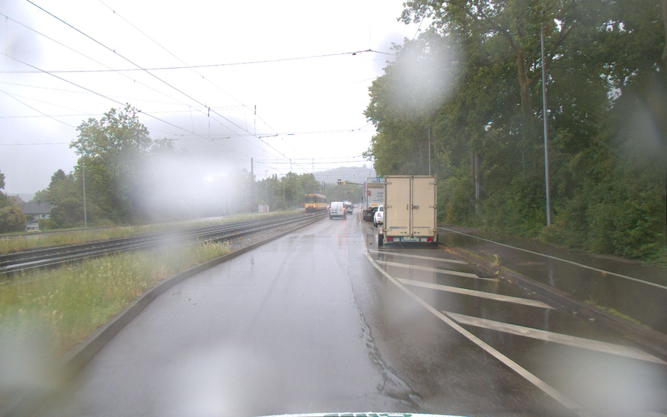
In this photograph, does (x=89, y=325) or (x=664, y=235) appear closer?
(x=89, y=325)

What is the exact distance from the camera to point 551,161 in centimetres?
2451

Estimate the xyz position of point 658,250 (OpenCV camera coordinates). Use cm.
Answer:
(700, 94, 1228)

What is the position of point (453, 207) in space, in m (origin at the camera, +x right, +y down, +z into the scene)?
(7.39, 0.15, 36.25)

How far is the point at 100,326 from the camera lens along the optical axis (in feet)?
20.9

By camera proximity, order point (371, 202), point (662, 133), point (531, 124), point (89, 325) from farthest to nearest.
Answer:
point (371, 202) → point (531, 124) → point (662, 133) → point (89, 325)

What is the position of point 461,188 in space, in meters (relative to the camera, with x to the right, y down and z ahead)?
(8.25, -1.06, 37.81)

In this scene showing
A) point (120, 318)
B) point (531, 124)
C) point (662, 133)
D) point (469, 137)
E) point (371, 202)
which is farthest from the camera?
point (371, 202)

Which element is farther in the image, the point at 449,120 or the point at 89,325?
the point at 449,120

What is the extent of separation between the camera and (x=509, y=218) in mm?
24337

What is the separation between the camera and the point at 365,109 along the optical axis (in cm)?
7552

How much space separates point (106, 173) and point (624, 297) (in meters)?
61.3

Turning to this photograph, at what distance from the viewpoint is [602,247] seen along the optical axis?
1505 cm

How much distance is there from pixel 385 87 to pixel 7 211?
33499 mm

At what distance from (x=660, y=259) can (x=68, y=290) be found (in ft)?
37.5

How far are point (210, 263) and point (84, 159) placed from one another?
61.0m

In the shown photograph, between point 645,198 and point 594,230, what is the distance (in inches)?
109

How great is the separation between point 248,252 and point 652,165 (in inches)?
445

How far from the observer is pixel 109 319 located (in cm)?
679

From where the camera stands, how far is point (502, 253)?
45.9 ft

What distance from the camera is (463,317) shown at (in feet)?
25.0

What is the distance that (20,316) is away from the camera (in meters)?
5.66

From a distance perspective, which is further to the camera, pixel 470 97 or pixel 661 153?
pixel 470 97
